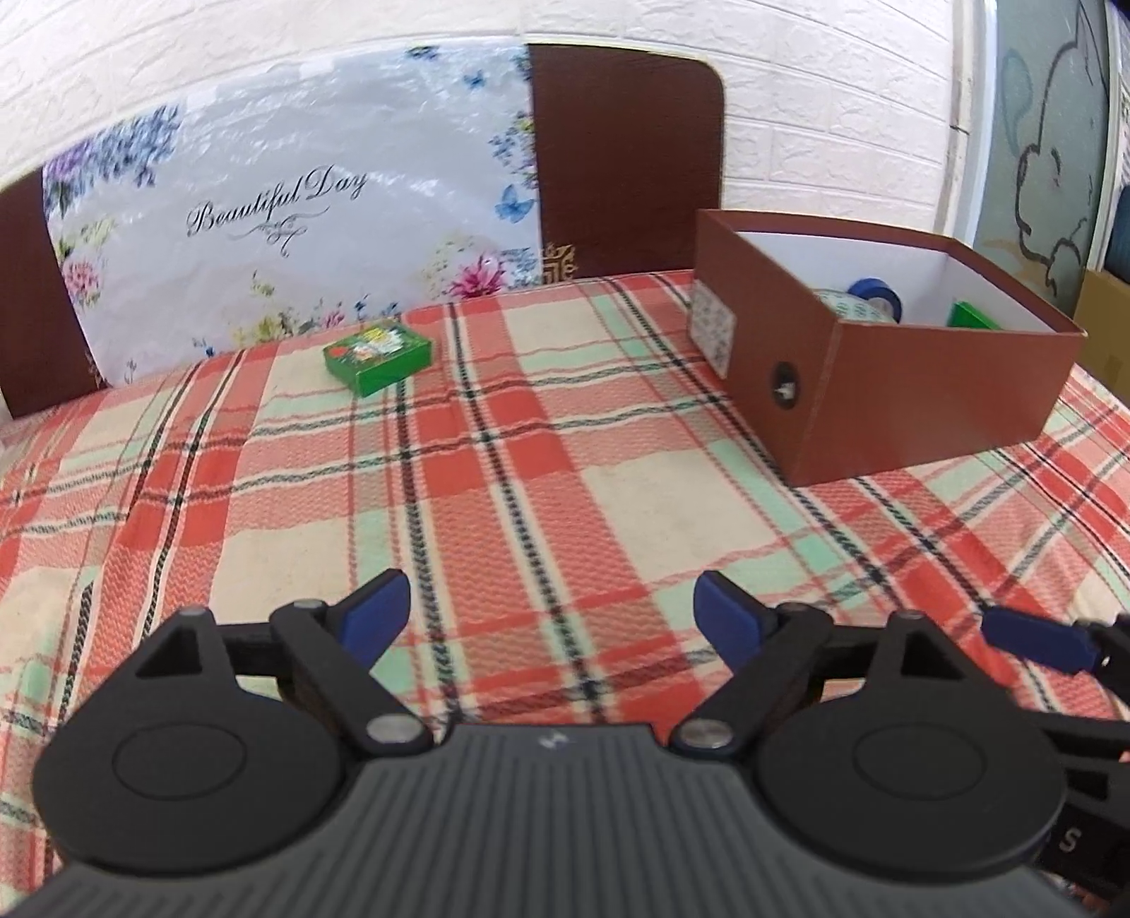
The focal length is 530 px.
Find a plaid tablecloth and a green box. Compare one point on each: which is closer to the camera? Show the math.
Plaid tablecloth: pixel (495, 481), depth ≈ 27.7 cm
Green box: pixel (378, 355), depth ≈ 35.1 cm
Depths: 27.7 < 35.1
Closer: plaid tablecloth
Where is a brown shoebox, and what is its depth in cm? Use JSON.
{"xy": [883, 368], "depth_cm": 22.1}
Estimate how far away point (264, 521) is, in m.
0.25
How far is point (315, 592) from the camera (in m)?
0.22
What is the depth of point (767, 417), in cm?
29.0
